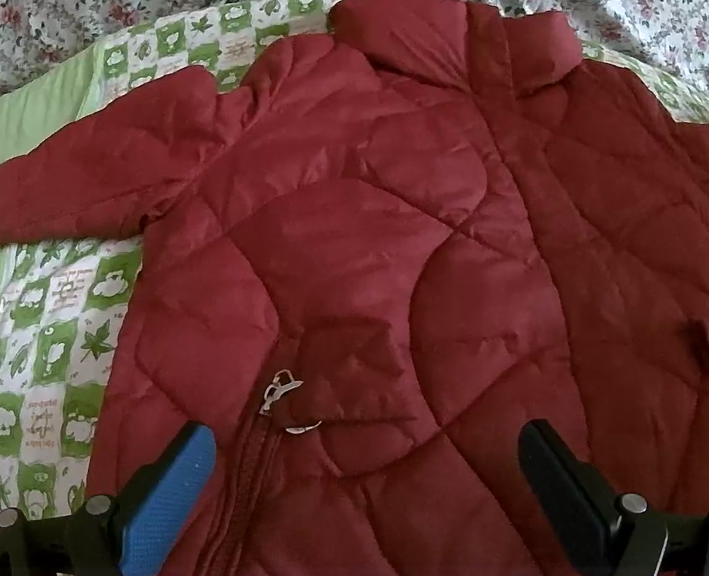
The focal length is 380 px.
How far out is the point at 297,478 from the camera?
5.33 inches

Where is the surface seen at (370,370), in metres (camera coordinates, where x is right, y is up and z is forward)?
(0.007, -0.034, 0.152)

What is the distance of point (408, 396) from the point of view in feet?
0.489

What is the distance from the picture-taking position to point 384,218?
199 mm

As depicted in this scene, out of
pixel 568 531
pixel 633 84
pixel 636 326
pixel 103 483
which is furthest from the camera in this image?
pixel 633 84

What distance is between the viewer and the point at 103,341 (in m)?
0.199

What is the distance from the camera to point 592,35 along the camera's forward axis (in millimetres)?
370

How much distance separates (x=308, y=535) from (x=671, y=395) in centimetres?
19.8

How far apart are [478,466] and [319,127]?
21.8 cm

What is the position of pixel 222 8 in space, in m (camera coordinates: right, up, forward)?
(-0.157, 0.333, 0.337)

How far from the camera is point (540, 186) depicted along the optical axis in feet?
0.778

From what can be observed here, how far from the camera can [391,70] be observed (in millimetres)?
301

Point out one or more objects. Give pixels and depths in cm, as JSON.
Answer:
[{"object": "red quilted jacket", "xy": [445, 295], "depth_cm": 17.8}, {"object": "pocket zipper", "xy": [280, 390], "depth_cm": 15.6}]

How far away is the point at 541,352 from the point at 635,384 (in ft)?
0.197

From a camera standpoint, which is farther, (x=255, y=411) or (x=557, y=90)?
(x=557, y=90)

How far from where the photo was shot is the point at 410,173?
216 mm

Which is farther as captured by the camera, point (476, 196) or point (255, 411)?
point (476, 196)

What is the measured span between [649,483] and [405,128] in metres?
0.264
